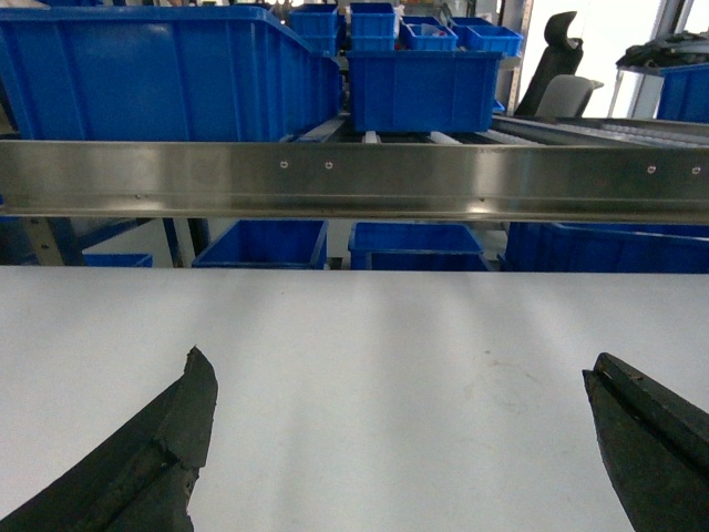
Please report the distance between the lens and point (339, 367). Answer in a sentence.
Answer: Seen from the camera, point (339, 367) lies at a depth of 471 millimetres.
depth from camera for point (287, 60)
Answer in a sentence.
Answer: From the lens, point (287, 60) is about 674 millimetres away.
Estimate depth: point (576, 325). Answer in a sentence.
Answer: The camera is separated from point (576, 325) by 544 millimetres.
